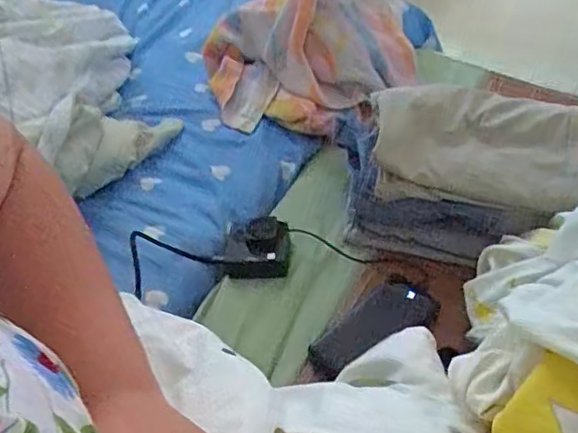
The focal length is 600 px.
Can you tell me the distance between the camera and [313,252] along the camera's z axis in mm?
786

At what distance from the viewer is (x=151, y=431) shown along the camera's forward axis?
1.096ft

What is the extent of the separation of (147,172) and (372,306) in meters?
0.387

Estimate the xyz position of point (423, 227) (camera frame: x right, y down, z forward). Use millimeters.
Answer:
(171, 14, 762)

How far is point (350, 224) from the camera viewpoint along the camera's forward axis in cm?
81.4

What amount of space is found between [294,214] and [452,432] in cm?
45.2

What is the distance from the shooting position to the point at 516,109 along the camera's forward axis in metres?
0.772

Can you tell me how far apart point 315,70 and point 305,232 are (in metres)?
0.302

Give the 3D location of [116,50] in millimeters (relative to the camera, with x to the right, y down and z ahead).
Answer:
(-328, -314, 1152)

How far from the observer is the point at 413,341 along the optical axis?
1.913 ft

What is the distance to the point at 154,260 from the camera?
2.569 feet

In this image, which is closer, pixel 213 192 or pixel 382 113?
pixel 382 113

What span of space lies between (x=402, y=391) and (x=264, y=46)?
68.0 cm

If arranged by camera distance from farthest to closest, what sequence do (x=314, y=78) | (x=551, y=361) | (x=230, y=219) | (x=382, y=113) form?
(x=314, y=78)
(x=230, y=219)
(x=382, y=113)
(x=551, y=361)

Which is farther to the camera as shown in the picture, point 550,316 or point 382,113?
point 382,113

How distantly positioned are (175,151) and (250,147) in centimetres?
11.6

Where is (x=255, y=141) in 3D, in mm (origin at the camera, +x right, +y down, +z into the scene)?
(-52, -117, 945)

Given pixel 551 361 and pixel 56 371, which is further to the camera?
pixel 551 361

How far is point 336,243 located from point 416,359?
0.274m

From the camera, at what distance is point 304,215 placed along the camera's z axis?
83.5 cm

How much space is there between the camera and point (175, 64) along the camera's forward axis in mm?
1148

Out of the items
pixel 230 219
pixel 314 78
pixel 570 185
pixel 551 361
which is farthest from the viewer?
pixel 314 78

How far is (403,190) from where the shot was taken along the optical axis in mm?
733
